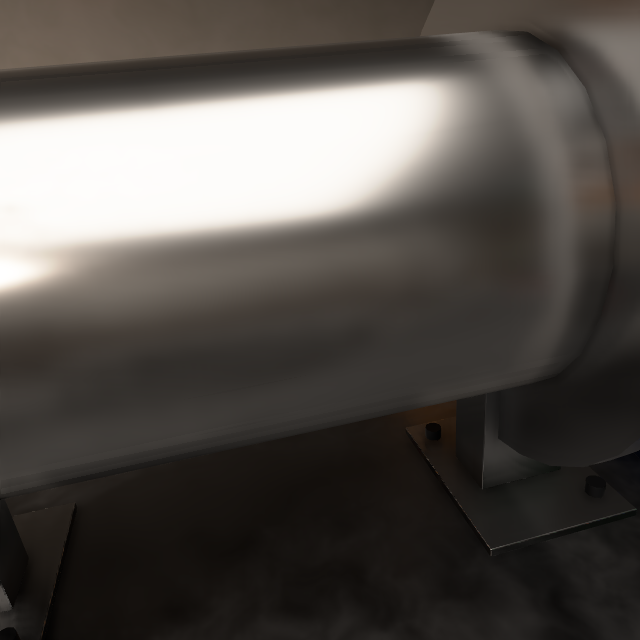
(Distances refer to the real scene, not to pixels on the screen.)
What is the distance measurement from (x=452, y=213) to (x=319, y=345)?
0.458ft

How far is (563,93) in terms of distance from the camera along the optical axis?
1.412 feet

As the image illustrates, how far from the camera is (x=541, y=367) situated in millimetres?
504

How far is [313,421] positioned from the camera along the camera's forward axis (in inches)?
18.71

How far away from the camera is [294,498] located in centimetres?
74.3

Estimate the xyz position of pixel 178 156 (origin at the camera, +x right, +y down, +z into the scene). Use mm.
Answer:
(-97, -113, 369)

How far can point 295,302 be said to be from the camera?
1.263 ft

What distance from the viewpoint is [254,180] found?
0.372 metres

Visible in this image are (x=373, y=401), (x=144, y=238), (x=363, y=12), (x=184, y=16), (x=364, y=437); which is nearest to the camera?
(x=144, y=238)

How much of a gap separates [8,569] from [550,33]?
0.782 metres

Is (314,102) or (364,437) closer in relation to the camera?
(314,102)

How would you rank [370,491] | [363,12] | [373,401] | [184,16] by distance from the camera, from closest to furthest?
[373,401]
[370,491]
[184,16]
[363,12]

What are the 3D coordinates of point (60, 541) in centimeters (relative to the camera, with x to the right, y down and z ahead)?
(-33.6, 28.7, 69.4)

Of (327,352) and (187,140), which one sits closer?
(187,140)

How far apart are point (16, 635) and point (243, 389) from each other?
40.3 cm

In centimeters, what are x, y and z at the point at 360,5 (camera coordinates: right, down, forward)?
(25.1, -195.0, 332.3)

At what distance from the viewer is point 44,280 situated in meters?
0.345

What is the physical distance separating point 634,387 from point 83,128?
46.6 centimetres

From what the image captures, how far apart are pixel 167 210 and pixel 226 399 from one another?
0.147m

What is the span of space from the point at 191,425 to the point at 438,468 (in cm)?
45.0

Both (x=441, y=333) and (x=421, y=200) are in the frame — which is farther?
(x=441, y=333)

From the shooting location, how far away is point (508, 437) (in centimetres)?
65.8

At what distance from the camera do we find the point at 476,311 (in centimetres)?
42.6
